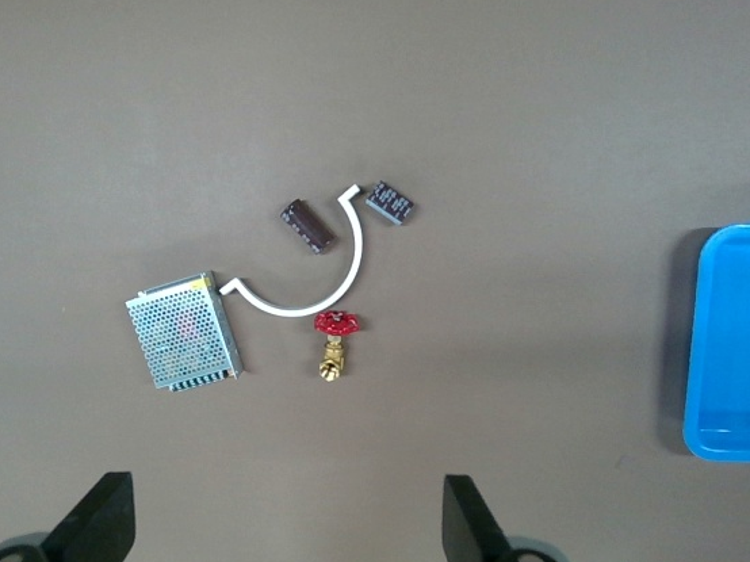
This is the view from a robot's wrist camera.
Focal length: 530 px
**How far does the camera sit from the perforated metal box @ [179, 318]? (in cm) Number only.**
60.3

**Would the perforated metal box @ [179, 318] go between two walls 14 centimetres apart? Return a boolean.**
True

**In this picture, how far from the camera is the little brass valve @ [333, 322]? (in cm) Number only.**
59.1

